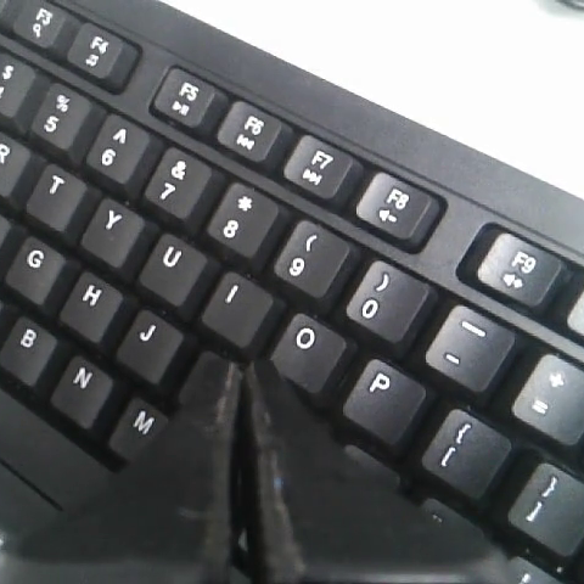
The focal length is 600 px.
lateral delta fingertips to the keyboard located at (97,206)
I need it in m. left by 0.036
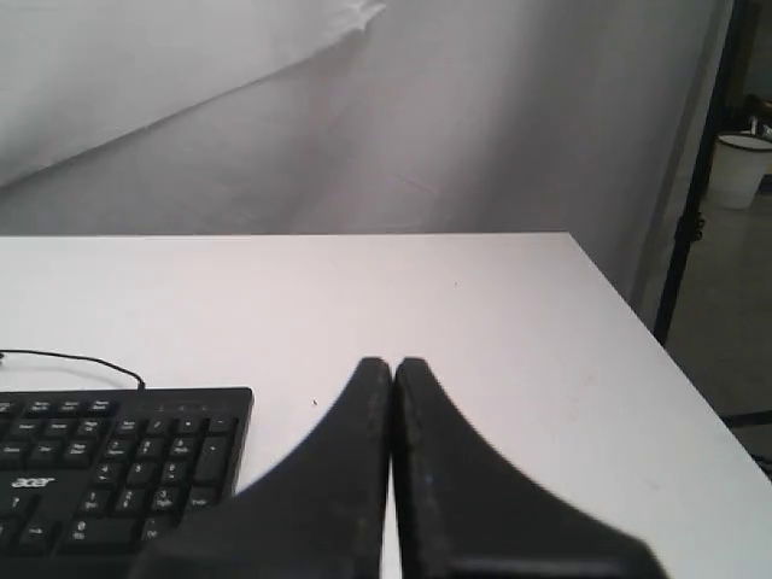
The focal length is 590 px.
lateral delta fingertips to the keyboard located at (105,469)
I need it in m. left by 0.164
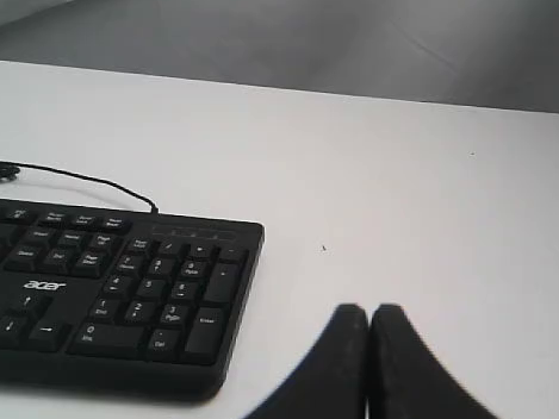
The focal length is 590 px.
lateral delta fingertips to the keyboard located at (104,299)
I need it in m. left by 0.147
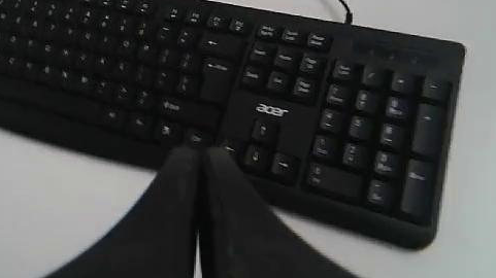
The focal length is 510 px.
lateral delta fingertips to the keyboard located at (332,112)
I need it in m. right by 0.096
